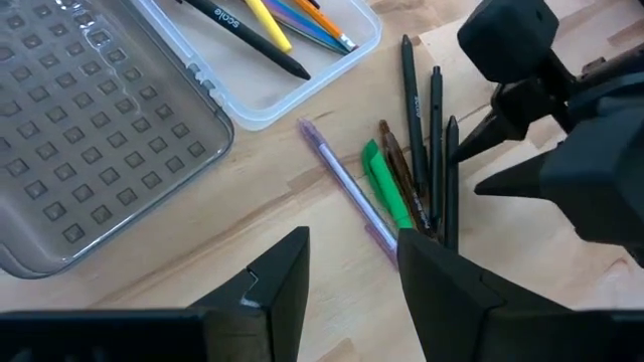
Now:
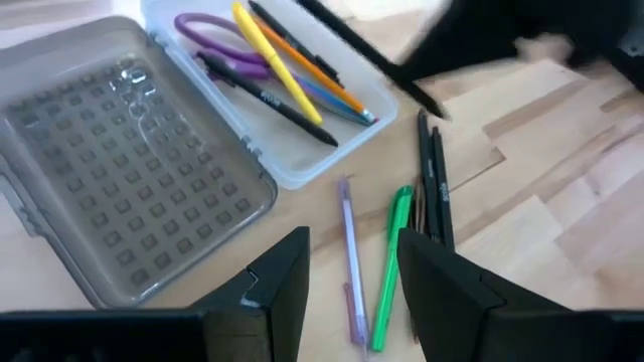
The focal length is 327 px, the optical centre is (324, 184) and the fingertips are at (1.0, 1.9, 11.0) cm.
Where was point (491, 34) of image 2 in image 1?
out of view
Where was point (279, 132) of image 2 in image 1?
[236, 60]
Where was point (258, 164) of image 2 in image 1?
[210, 99]
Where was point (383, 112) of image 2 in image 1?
[365, 37]
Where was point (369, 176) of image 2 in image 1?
[346, 114]
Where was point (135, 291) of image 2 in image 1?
[68, 250]
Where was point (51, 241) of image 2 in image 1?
out of view
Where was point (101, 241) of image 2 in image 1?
[21, 193]
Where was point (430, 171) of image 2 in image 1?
[416, 110]
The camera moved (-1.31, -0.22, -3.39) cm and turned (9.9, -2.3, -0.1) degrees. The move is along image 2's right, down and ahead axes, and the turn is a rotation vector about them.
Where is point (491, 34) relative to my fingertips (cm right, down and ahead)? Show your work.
Match in image 1: out of view, so can't triangulate
Estimated depth ≈ 18.5 cm
Right of the camera ≈ 9.6 cm
Down from the camera ≈ -8.6 cm
Offset = (right, down, depth) − fingertips = (9.6, -8.6, 18.5) − (1.0, 1.9, 11.0) = (8.6, -10.5, 7.5) cm
Is that point where the fingertips would close? no
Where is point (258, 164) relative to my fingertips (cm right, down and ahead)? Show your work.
Match in image 1: (210, 99)
Lens distortion: small
Corrected for the turn = (210, 99) rotated by (-9.9, 2.3, 0.1) degrees = (228, 158)
Disparity in x = 228 − 258 = -30 px
Pixels from centre = 228 − 324 = -96 px
Depth = (focal length × move right − pixels from centre × move ahead) ÷ disparity = (327 × (-1.31) − (-96) × (-3.39)) ÷ (-30) = (-428.37 − 325.44) ÷ (-30) = -753.81 ÷ (-30) = 25.1 cm
Right of the camera = (x − centre x) × depth ÷ focal length = (258 − 324) × 25.1 ÷ 327 = -5.1 cm
Down from the camera = (y − centre y) × depth ÷ focal length = (164 − 184) × 25.1 ÷ 327 = -1.5 cm
Offset = (right, down, depth) − fingertips = (-5.1, -1.5, 25.1) − (1.0, 1.9, 11.0) = (-6.1, -3.4, 14.1) cm
Is that point where the fingertips would close? no
